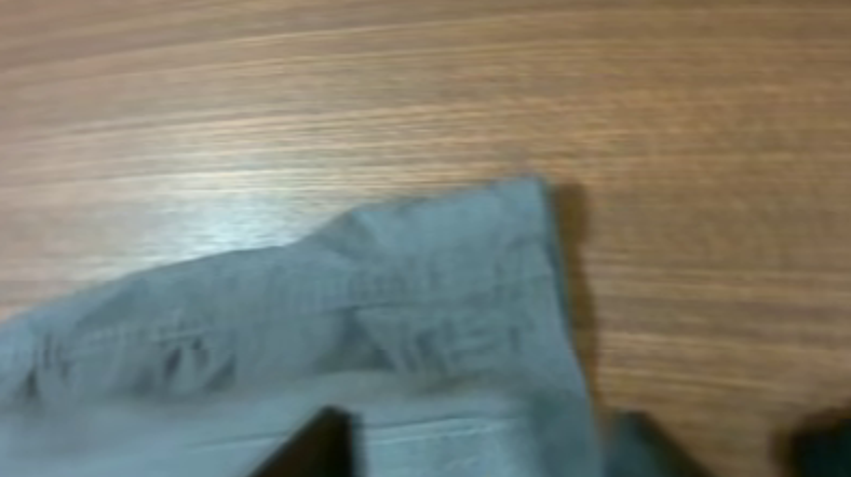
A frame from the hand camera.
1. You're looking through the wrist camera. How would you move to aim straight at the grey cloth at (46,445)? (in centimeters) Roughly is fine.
20 centimeters to the left; 17 centimeters down
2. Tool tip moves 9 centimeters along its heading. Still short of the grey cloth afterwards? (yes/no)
Yes
